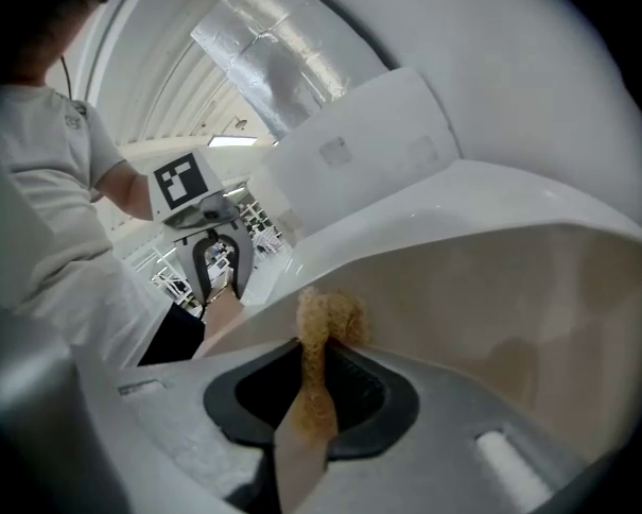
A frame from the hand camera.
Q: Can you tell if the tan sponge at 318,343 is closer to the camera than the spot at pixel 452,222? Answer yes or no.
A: Yes.
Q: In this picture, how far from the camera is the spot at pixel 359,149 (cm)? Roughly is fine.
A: 30
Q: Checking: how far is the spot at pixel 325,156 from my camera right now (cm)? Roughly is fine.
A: 33
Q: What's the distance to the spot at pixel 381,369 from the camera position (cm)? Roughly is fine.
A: 6
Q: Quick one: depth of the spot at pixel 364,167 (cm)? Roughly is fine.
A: 32
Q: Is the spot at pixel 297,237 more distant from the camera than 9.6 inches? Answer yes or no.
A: Yes.
